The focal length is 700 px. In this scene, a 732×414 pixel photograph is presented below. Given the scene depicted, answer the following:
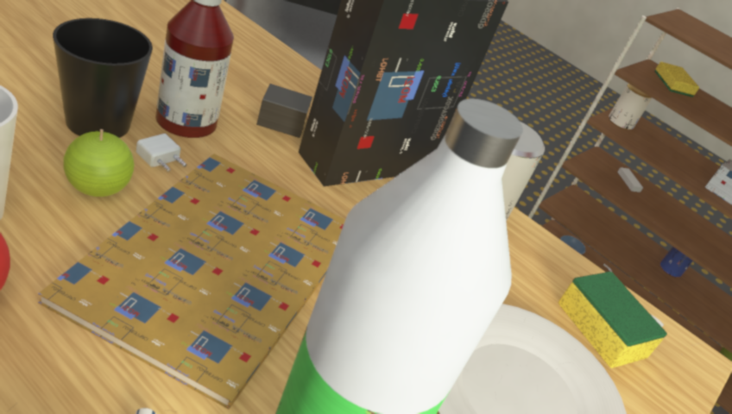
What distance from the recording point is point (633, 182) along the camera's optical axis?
197.8cm

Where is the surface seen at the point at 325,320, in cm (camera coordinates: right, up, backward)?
(-2.0, -5.7, -35.2)

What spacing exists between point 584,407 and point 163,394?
13.99 inches

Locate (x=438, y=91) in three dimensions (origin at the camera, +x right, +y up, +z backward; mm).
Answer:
(77, 124, -748)

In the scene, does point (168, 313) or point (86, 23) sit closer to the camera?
point (168, 313)

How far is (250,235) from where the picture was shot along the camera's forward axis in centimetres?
64.7

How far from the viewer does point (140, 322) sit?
21.08 inches

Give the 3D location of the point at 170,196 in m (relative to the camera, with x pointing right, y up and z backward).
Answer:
(-0.184, 0.010, -0.656)

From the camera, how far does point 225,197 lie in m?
0.678

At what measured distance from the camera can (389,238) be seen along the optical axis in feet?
1.031

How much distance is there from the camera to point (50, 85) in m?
0.753

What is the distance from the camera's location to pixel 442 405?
21.80 inches

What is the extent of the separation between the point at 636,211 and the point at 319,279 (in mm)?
1479

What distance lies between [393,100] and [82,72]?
0.301 metres

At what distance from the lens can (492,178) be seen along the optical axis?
30.3 centimetres

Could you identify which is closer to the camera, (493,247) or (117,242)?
(493,247)

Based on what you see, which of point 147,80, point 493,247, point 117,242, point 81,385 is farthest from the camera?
point 147,80

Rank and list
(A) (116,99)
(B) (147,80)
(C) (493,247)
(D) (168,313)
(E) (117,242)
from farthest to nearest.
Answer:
(B) (147,80) → (A) (116,99) → (E) (117,242) → (D) (168,313) → (C) (493,247)

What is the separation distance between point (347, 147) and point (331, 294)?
0.400 metres

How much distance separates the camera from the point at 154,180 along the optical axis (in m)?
0.683

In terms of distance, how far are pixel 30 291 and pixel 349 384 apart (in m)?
0.316

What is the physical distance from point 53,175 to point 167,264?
157 mm
